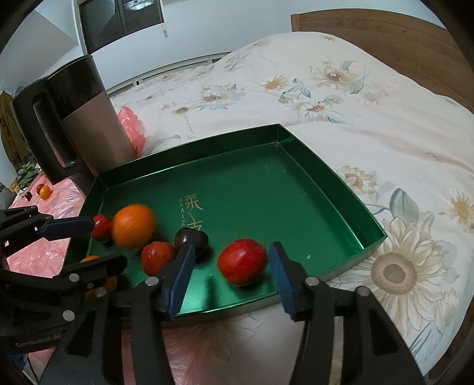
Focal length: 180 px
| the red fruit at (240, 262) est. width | 3 centimeters |
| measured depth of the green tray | 21 centimeters |
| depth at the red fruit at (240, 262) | 11 centimeters |
